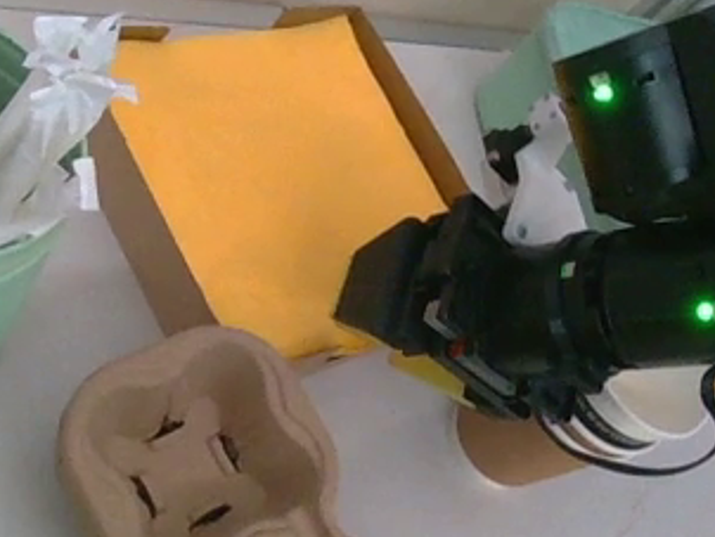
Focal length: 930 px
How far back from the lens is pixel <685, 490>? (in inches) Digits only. 25.3
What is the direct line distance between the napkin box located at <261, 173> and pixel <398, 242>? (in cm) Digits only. 13.9
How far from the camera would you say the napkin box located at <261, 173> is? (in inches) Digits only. 20.9
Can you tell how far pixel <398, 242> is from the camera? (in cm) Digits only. 42.1
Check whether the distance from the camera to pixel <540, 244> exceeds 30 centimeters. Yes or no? Yes.
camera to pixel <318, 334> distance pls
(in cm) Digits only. 49.4
